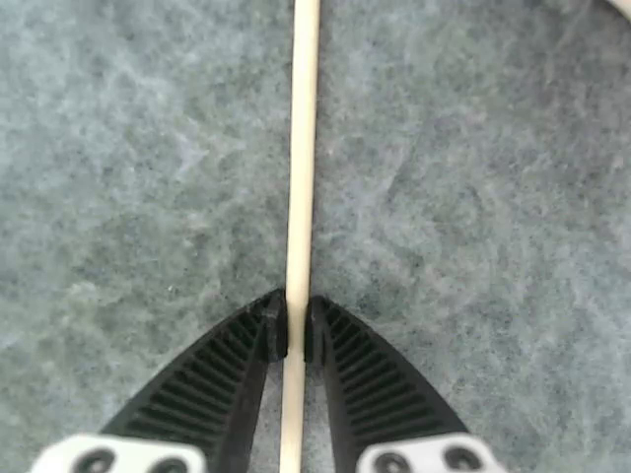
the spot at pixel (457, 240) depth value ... 0.117 m
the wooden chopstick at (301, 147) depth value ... 0.106 m
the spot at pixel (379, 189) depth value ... 0.113 m
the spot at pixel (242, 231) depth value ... 0.112 m
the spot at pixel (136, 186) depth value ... 0.108 m
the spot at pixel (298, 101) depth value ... 0.105 m
